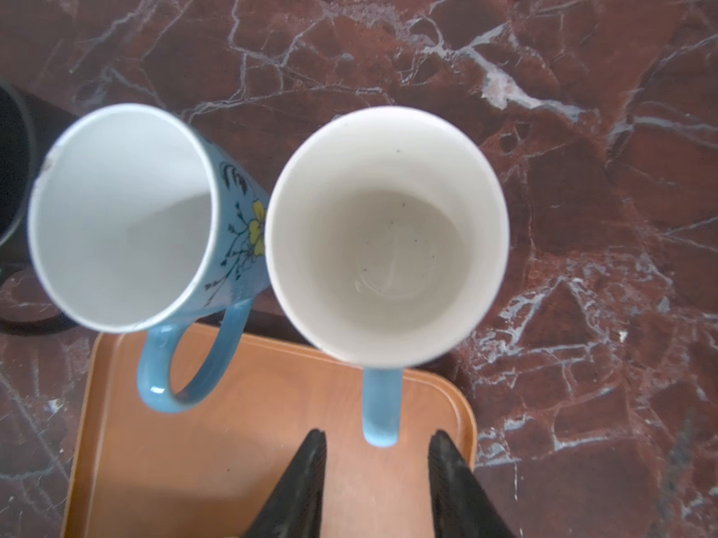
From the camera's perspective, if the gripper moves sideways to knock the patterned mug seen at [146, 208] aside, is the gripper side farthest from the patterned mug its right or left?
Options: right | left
right
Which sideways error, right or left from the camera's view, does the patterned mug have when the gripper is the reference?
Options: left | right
left
